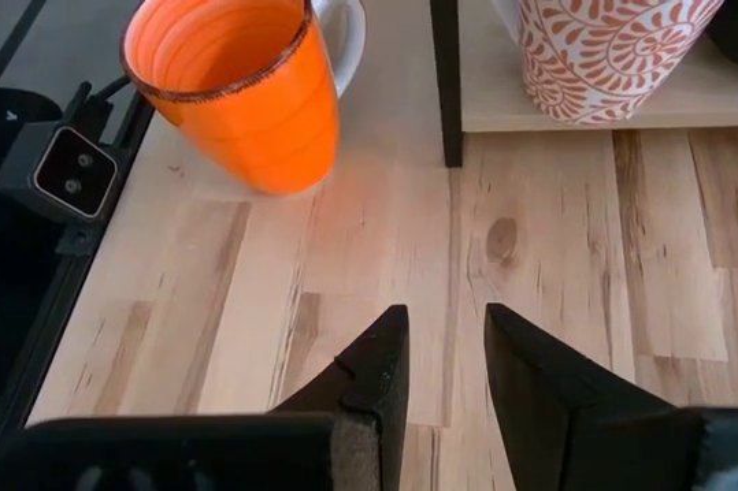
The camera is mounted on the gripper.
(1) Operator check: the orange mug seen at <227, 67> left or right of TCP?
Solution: left
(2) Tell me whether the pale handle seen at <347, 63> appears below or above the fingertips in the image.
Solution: above
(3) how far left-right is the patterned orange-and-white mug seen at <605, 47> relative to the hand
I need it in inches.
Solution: 2.6 in to the right
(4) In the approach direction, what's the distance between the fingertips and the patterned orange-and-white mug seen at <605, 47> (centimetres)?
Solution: 9.2 cm
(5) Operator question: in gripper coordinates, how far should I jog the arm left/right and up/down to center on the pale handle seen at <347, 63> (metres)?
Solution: 0.045 m to the left / 0.065 m up
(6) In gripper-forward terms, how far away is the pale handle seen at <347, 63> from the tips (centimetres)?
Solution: 17.0 cm
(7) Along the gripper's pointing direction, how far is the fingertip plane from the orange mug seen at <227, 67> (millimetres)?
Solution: 168 mm
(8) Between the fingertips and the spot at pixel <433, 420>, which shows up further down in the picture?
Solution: the spot at pixel <433, 420>
